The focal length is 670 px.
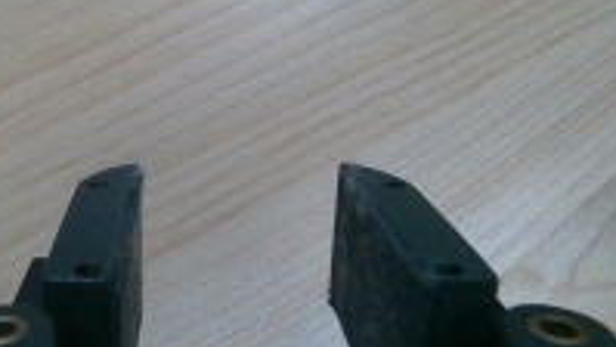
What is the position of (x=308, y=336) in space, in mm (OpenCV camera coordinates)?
(0, 36, 151)

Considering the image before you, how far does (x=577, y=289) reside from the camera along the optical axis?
0.537ft

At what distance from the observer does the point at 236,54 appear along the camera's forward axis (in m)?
0.200

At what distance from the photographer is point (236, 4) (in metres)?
0.212

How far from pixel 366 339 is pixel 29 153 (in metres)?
0.117

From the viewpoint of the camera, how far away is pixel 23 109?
18.2 cm

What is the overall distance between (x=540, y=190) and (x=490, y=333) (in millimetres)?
107

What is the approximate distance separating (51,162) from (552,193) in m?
0.127

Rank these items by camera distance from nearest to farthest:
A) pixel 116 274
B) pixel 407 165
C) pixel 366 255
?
pixel 116 274 → pixel 366 255 → pixel 407 165

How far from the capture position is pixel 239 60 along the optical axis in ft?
0.650

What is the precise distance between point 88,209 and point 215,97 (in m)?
0.107

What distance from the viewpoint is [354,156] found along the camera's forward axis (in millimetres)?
181

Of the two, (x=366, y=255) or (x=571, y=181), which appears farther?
(x=571, y=181)

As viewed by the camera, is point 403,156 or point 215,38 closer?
point 403,156

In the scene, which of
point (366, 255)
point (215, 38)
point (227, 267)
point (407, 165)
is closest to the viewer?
point (366, 255)

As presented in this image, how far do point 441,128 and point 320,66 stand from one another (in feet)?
0.124

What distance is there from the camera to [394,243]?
0.280ft

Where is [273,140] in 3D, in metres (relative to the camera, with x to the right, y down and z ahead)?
(-0.010, -0.009, 0.182)

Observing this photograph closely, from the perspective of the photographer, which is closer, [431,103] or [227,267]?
[227,267]

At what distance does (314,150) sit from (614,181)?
7.3 cm

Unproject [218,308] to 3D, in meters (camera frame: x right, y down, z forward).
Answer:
(-0.021, 0.031, 0.153)

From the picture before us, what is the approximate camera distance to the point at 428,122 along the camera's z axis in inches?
7.45

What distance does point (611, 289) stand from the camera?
16.5cm
